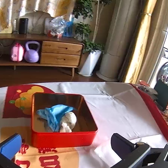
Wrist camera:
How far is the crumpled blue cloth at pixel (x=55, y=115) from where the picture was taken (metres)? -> 0.415 m
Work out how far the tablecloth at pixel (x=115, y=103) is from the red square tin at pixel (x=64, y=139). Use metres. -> 0.358 m
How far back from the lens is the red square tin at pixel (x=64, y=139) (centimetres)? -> 34.1 cm
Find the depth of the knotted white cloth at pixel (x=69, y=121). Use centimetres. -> 39.7 cm
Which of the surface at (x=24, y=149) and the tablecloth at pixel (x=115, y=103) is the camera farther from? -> the tablecloth at pixel (x=115, y=103)
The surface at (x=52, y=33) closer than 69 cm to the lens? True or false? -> false
